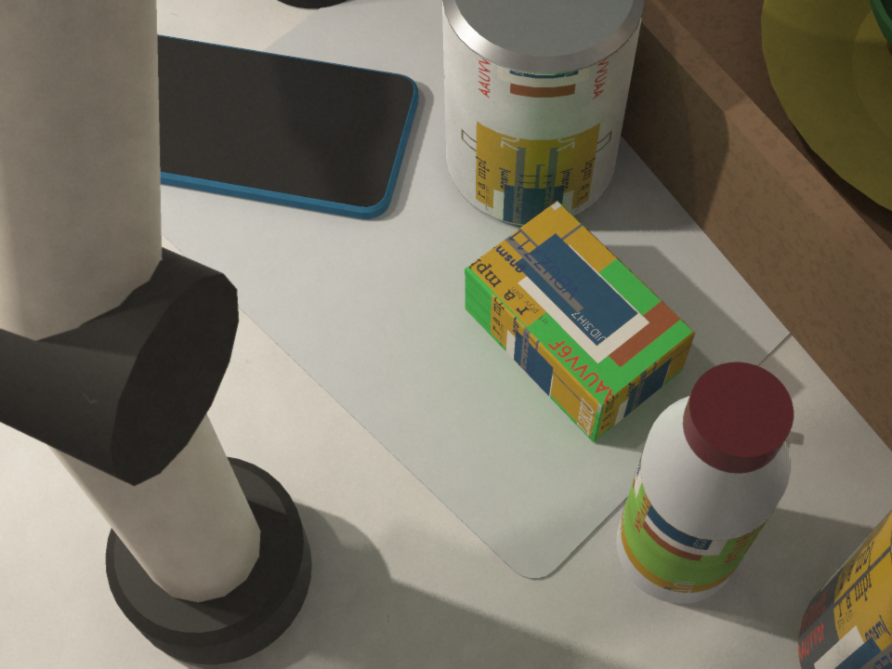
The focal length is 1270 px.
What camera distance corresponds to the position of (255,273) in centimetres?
53.6

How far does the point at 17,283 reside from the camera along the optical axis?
26.5 cm

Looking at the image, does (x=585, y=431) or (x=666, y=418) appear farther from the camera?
(x=585, y=431)

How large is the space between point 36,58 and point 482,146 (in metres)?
0.289

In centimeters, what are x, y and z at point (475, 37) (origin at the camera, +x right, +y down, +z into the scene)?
(1.0, -10.6, 45.4)

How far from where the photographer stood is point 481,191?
0.530 m

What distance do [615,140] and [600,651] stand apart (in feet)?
0.663

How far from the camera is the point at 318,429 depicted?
0.505 meters

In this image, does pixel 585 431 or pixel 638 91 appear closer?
pixel 585 431

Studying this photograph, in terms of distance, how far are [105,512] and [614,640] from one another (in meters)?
0.198

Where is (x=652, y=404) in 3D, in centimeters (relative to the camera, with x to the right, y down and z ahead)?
(8.2, 2.8, 50.6)

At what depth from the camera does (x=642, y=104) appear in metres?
0.533

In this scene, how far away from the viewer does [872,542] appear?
384mm

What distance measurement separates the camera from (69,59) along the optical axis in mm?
228

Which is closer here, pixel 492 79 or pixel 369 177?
pixel 492 79

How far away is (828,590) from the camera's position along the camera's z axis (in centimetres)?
43.0

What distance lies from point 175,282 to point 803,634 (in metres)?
0.280
